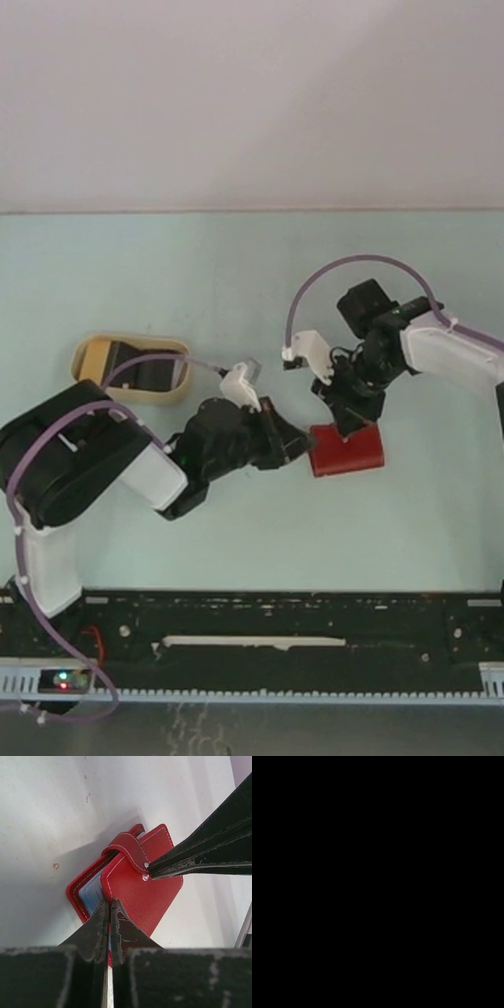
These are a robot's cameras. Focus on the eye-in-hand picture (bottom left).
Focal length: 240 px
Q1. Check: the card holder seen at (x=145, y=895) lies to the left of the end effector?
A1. no

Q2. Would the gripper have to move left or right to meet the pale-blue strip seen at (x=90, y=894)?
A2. left

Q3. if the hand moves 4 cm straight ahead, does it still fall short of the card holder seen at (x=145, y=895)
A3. no

